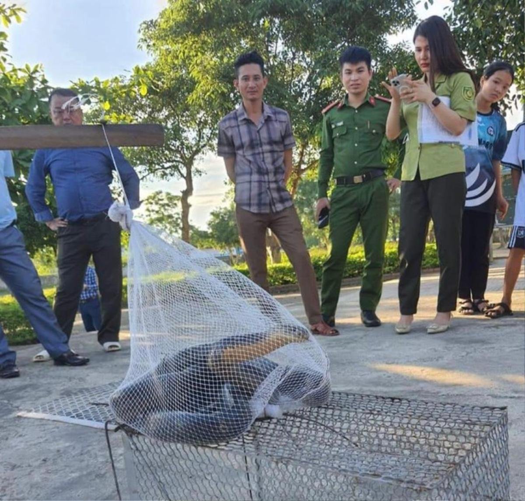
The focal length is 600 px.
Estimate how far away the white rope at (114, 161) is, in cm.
174.5
